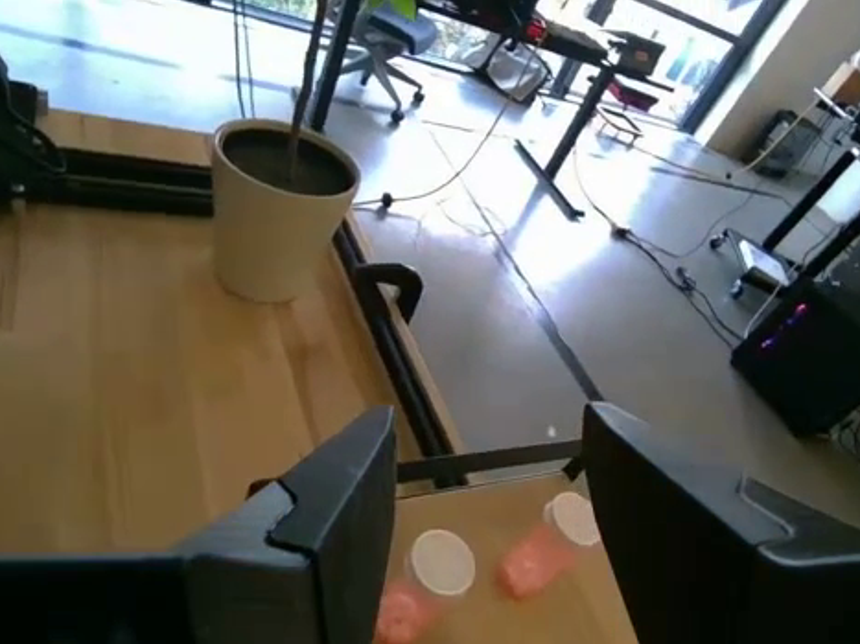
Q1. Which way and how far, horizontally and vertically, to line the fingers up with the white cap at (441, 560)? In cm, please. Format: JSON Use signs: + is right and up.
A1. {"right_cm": -1.2, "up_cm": -11.0}

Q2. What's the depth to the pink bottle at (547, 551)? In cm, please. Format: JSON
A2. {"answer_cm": 27.5}

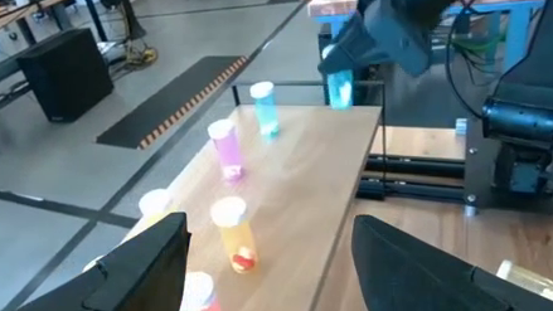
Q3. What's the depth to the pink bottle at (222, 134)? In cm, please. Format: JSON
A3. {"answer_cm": 40.9}

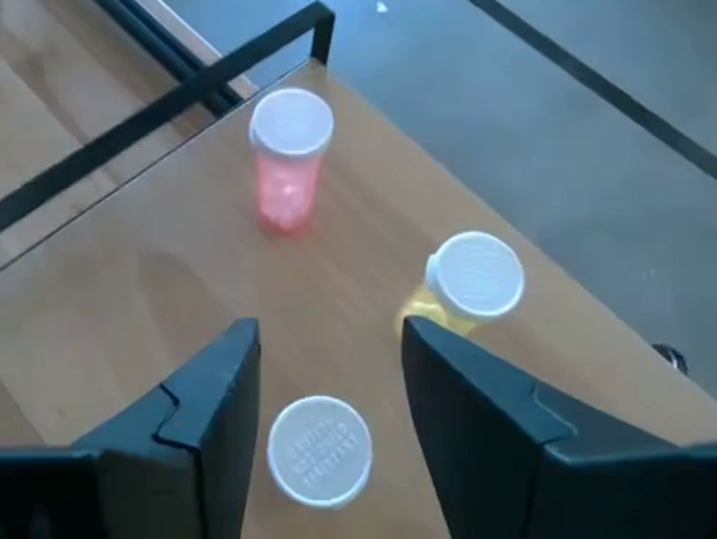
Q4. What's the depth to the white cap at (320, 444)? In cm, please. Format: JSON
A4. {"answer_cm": 13.2}

